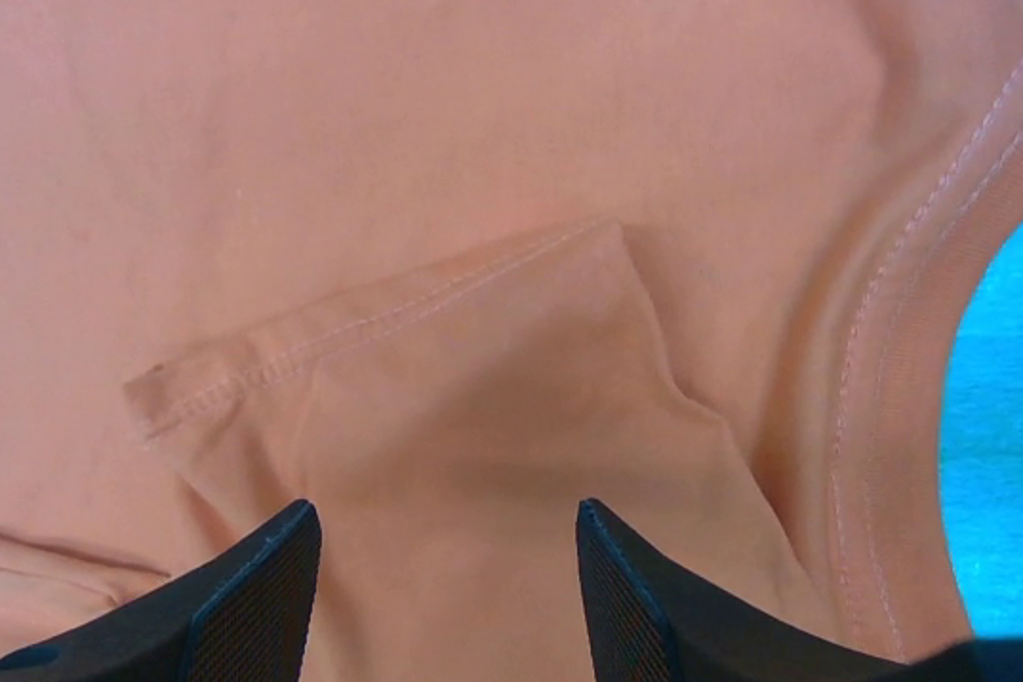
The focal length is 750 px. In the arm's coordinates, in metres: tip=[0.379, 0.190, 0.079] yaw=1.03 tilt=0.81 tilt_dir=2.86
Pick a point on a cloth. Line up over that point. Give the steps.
Cloth: at (475, 244)
Where the gripper would land: (509, 469)
Error right in the picture ~ -0.009 m
Error up in the picture ~ 0.062 m
Picture right, in the arm's axes = (cos(yaw), sin(yaw)) = (cos(1.03), sin(1.03)) = (0.515, 0.857)
Picture up, in the arm's axes = (-sin(yaw), cos(yaw)) = (-0.857, 0.515)
Move = error right * picture right + error up * picture up = -0.009 * (0.515, 0.857) + 0.062 * (-0.857, 0.515) = (-0.058, 0.024) m
Goal = tip + move = (0.379, 0.190) + (-0.058, 0.024) = (0.321, 0.214) m
Length of the move = sqrt((-0.058)**2 + 0.024**2) = 0.063 m
Already lined up (within 0.02 m)? 0.063 >= 0.02, so no
